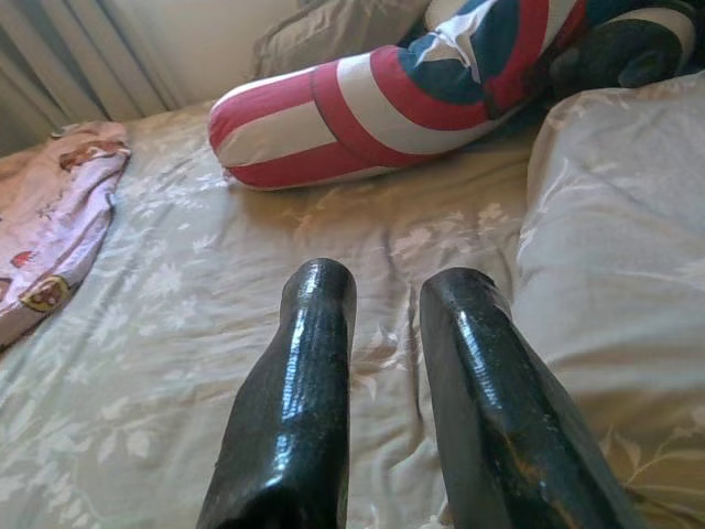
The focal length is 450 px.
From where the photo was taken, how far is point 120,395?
556mm

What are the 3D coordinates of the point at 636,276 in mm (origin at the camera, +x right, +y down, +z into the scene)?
(246, 11, 380)

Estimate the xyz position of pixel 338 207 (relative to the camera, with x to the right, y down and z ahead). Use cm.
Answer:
(-2.4, -9.5, 76.9)

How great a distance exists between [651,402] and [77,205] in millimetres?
1029

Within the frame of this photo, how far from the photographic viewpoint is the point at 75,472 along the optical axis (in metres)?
0.485

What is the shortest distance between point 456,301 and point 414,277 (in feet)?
1.701

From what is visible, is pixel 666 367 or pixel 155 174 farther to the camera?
pixel 155 174

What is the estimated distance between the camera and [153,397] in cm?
54.2

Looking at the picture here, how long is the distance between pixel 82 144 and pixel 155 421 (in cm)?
96.1

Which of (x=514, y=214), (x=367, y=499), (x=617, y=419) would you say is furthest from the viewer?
(x=514, y=214)

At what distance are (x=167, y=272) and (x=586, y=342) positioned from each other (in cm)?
63.5

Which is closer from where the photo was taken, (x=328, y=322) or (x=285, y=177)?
(x=328, y=322)

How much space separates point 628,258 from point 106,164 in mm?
1095

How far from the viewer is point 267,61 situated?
1234mm

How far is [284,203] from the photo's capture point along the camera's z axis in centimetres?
82.6

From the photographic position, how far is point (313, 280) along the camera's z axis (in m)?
0.089

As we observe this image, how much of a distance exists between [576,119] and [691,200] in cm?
22.4

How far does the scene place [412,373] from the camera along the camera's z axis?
0.479m

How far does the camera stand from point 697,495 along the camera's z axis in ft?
0.935

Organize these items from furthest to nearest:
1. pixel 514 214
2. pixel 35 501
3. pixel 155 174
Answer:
pixel 155 174 → pixel 514 214 → pixel 35 501

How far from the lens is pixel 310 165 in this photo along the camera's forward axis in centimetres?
76.3

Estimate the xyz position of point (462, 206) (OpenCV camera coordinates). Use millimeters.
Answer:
(171, -87, 690)

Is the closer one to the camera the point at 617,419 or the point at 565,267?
the point at 617,419
